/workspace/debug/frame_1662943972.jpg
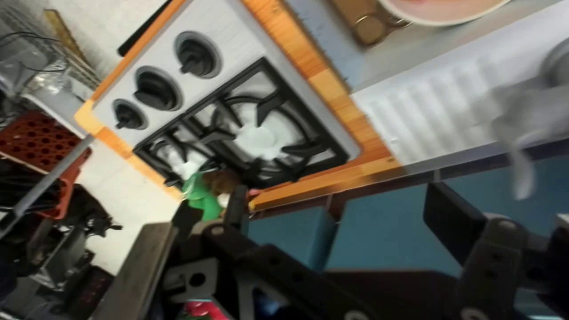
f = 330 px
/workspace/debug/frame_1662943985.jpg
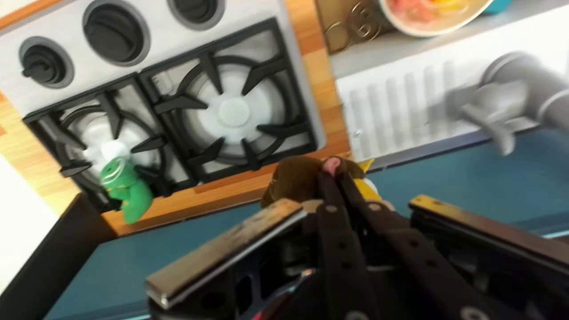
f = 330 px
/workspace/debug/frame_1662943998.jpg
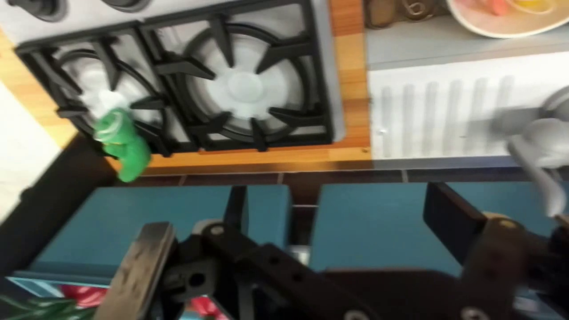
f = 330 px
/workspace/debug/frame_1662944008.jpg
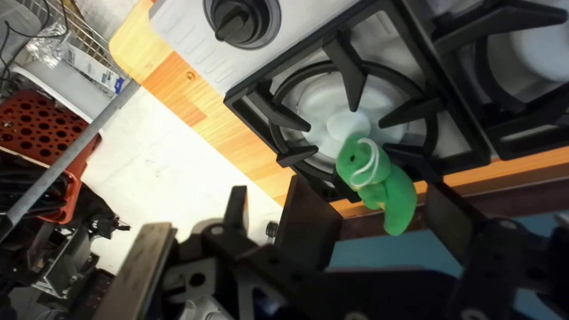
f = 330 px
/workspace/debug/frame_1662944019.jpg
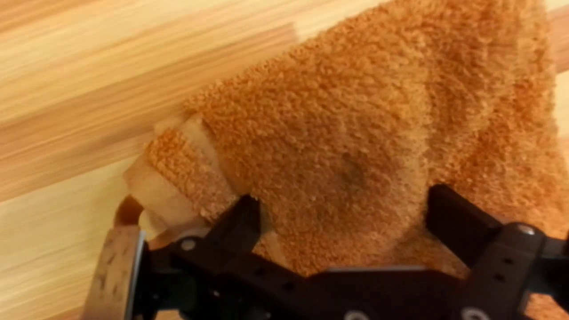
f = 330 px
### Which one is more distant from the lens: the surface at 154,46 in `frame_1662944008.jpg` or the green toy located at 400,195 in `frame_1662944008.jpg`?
It's the surface at 154,46 in `frame_1662944008.jpg`.

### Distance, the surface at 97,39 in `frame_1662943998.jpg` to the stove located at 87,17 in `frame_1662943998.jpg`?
I'd say 2.4 centimetres.

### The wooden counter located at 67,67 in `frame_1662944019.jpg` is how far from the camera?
13.1 centimetres or so.

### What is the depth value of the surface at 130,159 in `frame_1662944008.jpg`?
It's roughly 158.2 centimetres from the lens.

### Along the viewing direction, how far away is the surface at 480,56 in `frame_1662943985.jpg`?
About 30.9 centimetres.

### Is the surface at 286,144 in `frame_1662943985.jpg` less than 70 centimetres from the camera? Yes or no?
Yes

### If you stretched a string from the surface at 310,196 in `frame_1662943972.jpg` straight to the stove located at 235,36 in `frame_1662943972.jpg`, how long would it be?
Straight line: 23.3 centimetres.

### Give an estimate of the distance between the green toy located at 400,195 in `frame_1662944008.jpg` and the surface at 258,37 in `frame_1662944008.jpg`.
Close to 13.4 centimetres.

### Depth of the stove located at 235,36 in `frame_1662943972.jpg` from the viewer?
Approximately 28.5 centimetres.

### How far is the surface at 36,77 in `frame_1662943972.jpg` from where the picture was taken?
About 104.0 centimetres.

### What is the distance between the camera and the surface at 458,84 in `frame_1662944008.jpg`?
That's 18.0 centimetres.

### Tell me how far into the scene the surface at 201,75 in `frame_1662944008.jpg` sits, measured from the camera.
Close to 24.0 centimetres.

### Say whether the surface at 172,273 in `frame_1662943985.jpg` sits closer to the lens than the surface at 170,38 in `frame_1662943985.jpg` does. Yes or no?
Yes

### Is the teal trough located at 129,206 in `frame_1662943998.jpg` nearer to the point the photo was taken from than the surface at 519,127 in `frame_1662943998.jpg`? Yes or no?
No

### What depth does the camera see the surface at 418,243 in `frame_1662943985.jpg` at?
Approximately 9.6 centimetres.

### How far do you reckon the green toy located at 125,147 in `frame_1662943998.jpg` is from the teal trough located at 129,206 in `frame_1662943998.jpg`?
I'd say 7.9 centimetres.

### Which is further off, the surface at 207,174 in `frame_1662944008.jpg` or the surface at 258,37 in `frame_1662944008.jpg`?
Probably the surface at 207,174 in `frame_1662944008.jpg`.

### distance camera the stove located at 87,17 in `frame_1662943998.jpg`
Estimated at 26.9 centimetres.

